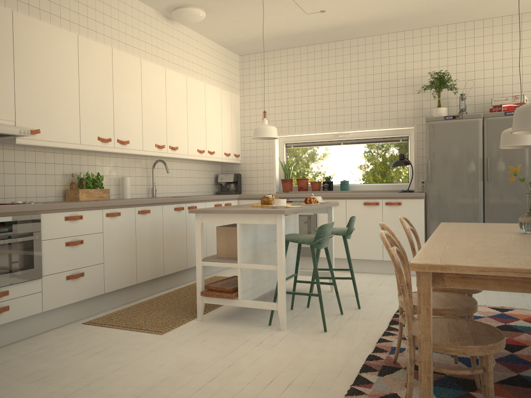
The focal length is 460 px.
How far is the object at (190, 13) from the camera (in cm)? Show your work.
Edge pixels: (172, 15), (205, 15)
Real size ≈ 35.7 cm
Size in pixels = 205 − 172 = 33 px
Distance from the camera = focal length × real size / size in pixels = 460 × 35.7 / 33 = 497.6 cm
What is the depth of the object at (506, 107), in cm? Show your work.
Edge pixels: (489, 109), (518, 107)
Real size ≈ 30.3 cm
Size in pixels = √((518 − 489)² + (109 − 107)²) = 29 px
Distance from the camera = focal length × real size / size in pixels = 460 × 30.3 / 29 = 480.6 cm
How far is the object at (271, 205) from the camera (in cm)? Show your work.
Edge pixels: (251, 205), (290, 206)
Real size ≈ 32.3 cm
Size in pixels = √((290 − 251)² + (206 − 205)²) = 39 px
Distance from the camera = focal length × real size / size in pixels = 460 × 32.3 / 39 = 381.0 cm
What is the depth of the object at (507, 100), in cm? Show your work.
Edge pixels: (491, 102), (527, 98)
Real size ≈ 38.8 cm
Size in pixels = √((527 − 491)² + (102 − 98)²) = 36 px
Distance from the camera = focal length × real size / size in pixels = 460 × 38.8 / 36 = 495.8 cm
